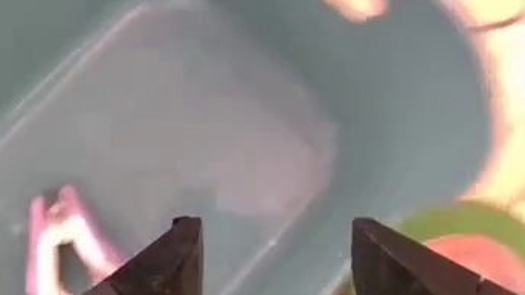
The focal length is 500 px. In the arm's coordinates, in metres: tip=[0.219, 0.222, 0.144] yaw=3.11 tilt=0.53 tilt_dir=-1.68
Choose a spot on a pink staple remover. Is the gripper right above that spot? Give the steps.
Pink staple remover: at (57, 245)
Where the gripper would land: (243, 245)
Gap right in the image ≈ -0.091 m
Gap up in the image ≈ 0.000 m
Image right, in the arm's axes = (cos(yaw), sin(yaw)) = (cos(3.11), sin(3.11)) = (-1.000, 0.032)
Image up, in the arm's axes = (-sin(yaw), cos(yaw)) = (-0.032, -1.000)
Move = gap right · image right + gap up · image up = -0.091 · (-1.000, 0.032) + 0.000 · (-0.032, -1.000) = (0.091, -0.003) m
Target = tip + move = (0.219, 0.222) + (0.091, -0.003) = (0.310, 0.219) m
Length of the move = √(0.091² + (-0.003)²) = 0.091 m
Lined up (within 0.02 m)? 0.091 ≥ 0.02, so no
